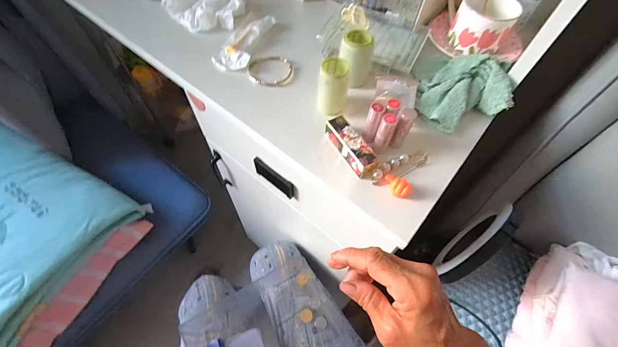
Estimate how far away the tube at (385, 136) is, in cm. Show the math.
Edges: (392, 113), (377, 152)
Physical size: about 4.7 cm
Apparent size = sqrt((392 - 377)^2 + (152 - 113)^2) = 42 px
Focal length: about 290 px
Distance from the camera = focal length * physical size / apparent size = 290 * 4.7 / 42 = 32.5 cm
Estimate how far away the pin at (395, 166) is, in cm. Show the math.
Edges: (370, 179), (427, 154)
Physical size: about 7.1 cm
Apparent size = sqrt((427 - 370)^2 + (179 - 154)^2) = 62 px
Distance from the camera = focal length * physical size / apparent size = 290 * 7.1 / 62 = 33.2 cm
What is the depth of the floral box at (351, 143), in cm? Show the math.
Edges: (329, 119), (372, 175)
Physical size: about 8.0 cm
Apparent size = sqrt((372 - 329)^2 + (175 - 119)^2) = 71 px
Distance from the camera = focal length * physical size / apparent size = 290 * 8.0 / 71 = 32.7 cm
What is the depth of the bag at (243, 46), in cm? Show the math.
Edges: (269, 15), (223, 71)
Physical size: about 11.0 cm
Apparent size = sqrt((269 - 223)^2 + (71 - 15)^2) = 72 px
Distance from the camera = focal length * physical size / apparent size = 290 * 11.0 / 72 = 44.3 cm
